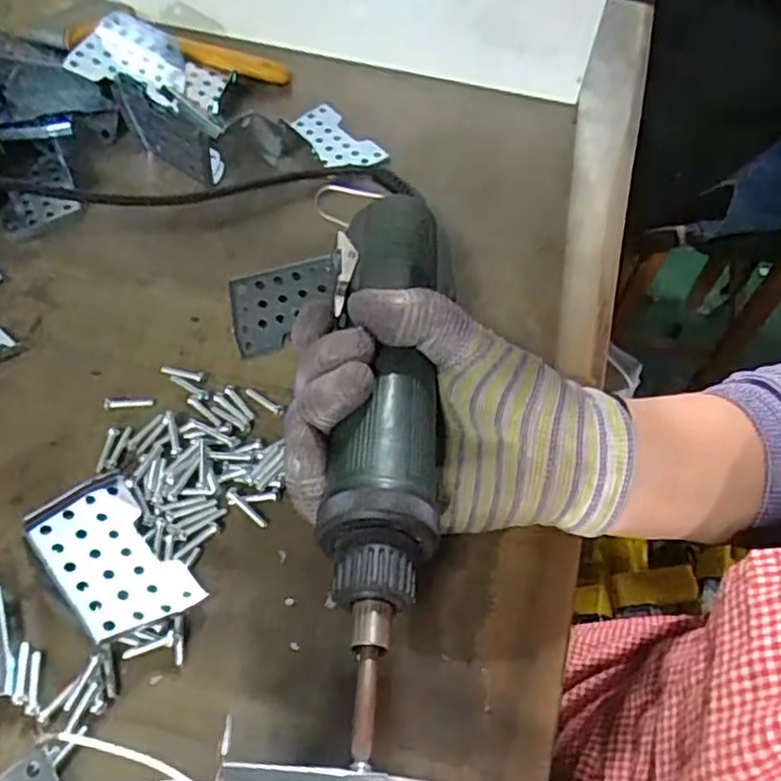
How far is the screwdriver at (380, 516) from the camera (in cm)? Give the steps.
Edge pixels: (408, 195), (355, 768)
Real size parallel to the image plane ≈ 22.6 cm
Size in the image = √((408 − 355)² + (768 − 195)²) = 575 px
Focal length ≈ 660 px
Depth = focal length × real size / size in the image = 660 × 22.6 / 575 = 25.9 cm
